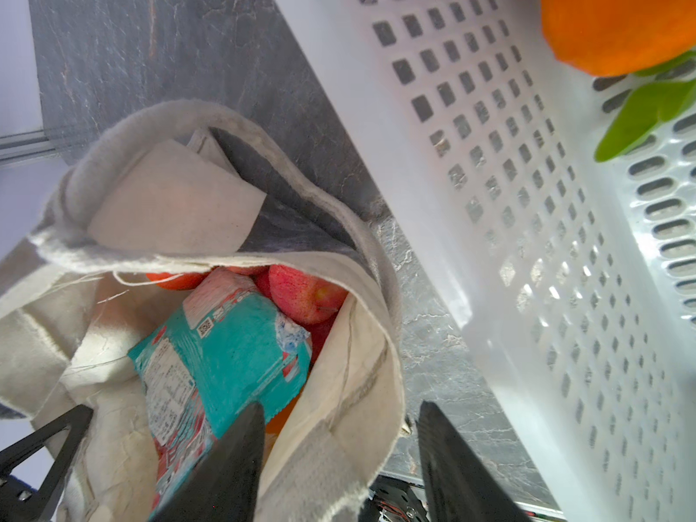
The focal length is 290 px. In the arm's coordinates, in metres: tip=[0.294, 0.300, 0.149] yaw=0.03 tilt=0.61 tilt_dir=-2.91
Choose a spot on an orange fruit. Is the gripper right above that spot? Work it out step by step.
Orange fruit: at (624, 31)
Going straight down, the gripper lands at: (453, 234)
Offset right in the image ≈ 0.039 m
Offset up in the image ≈ 0.097 m
Image right, in the arm's axes = (cos(yaw), sin(yaw)) = (cos(0.03), sin(0.03)) = (1.000, 0.030)
Image up, in the arm's axes = (-sin(yaw), cos(yaw)) = (-0.030, 1.000)
Move = offset right × image right + offset up × image up = 0.039 × (1.000, 0.030) + 0.097 × (-0.030, 1.000) = (0.036, 0.098) m
Goal = tip + move = (0.294, 0.300) + (0.036, 0.098) = (0.330, 0.398) m
Length of the move = √(0.036² + 0.098²) = 0.104 m
Lined up (within 0.02 m)? 0.104 ≥ 0.02, so no
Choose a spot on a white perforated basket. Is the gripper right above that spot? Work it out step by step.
White perforated basket: at (507, 181)
Going straight down, the gripper lands at: (453, 234)
Offset right in the image ≈ 0.024 m
Offset up in the image ≈ 0.058 m
Image right, in the arm's axes = (cos(yaw), sin(yaw)) = (cos(0.03), sin(0.03)) = (1.000, 0.030)
Image up, in the arm's axes = (-sin(yaw), cos(yaw)) = (-0.030, 1.000)
Move = offset right × image right + offset up × image up = 0.024 × (1.000, 0.030) + 0.058 × (-0.030, 1.000) = (0.022, 0.059) m
Goal = tip + move = (0.294, 0.300) + (0.022, 0.059) = (0.316, 0.359) m
Length of the move = √(0.022² + 0.059²) = 0.063 m
Lined up (within 0.02 m)? 0.063 ≥ 0.02, so no
